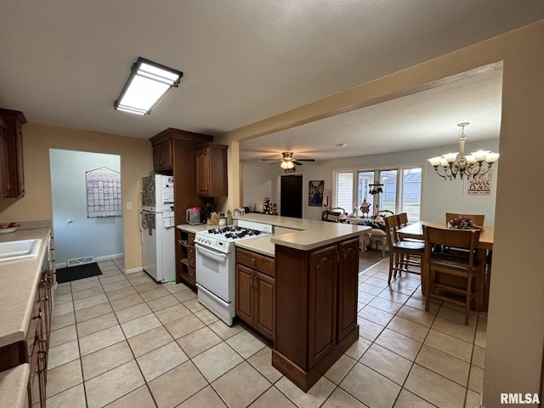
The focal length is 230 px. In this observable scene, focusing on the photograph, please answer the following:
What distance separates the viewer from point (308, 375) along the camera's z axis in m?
1.62

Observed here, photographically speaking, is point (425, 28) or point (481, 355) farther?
point (481, 355)

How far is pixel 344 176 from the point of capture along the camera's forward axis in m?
6.27

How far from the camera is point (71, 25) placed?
4.07 feet

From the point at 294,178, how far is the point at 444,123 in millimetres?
5003

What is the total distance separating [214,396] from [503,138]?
2423mm

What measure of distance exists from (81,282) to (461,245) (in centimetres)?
502

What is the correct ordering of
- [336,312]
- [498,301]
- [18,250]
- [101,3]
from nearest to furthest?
[101,3] → [498,301] → [336,312] → [18,250]

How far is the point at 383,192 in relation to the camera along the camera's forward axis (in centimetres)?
556

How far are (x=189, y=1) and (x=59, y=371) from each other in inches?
105

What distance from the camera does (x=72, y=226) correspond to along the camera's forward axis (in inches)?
164

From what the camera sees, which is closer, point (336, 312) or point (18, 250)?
point (336, 312)

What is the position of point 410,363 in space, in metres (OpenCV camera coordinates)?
(1.13, 1.30, 1.86)

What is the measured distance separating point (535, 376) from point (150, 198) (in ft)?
13.4

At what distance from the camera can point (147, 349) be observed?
200 centimetres

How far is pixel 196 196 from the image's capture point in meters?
3.66

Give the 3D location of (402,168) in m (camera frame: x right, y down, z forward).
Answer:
(2.97, -0.80, 5.18)

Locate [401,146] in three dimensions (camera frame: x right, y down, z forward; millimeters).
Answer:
(2612, -1156, 4594)

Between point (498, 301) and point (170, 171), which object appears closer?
point (498, 301)

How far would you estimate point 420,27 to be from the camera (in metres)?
1.26

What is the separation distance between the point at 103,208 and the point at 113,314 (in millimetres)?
2683

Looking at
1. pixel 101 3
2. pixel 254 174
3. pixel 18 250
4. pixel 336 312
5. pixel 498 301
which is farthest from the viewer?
pixel 254 174

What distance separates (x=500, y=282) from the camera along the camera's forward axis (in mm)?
1344
